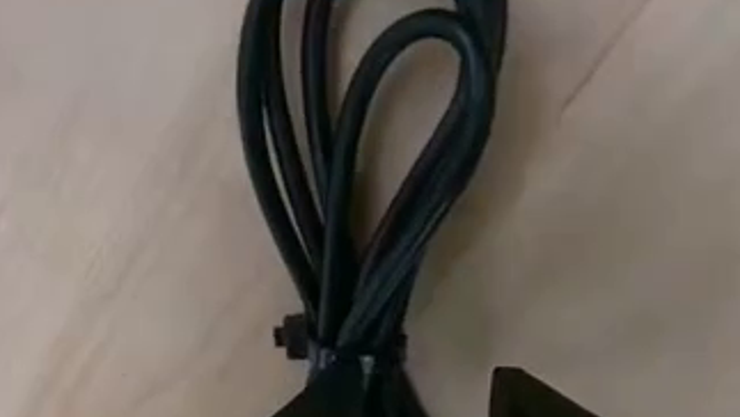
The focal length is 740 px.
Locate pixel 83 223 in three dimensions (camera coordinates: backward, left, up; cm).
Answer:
(-11.2, 4.4, -0.2)

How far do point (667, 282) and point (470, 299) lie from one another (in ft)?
0.087

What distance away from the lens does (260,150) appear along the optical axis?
102 mm

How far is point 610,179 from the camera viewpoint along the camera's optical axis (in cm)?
10.0

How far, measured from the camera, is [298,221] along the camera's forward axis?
10.5 centimetres

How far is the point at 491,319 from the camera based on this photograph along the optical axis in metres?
0.105

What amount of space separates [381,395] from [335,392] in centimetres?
1.3

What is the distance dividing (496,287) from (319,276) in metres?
0.025

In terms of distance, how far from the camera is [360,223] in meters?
0.107

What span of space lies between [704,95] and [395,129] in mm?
40

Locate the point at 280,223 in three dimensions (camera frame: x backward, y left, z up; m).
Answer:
(-0.104, 0.013, -0.002)

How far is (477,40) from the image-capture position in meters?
0.093

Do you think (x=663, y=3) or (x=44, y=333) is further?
(x=44, y=333)

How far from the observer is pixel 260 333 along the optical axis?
0.110 m

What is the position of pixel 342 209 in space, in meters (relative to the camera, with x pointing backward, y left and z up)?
(-0.103, 0.004, 0.000)

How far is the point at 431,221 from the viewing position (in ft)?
0.324

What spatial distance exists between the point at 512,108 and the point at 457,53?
0.034 feet

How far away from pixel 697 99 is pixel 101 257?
0.087 m

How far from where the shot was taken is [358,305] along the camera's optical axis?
0.102 meters
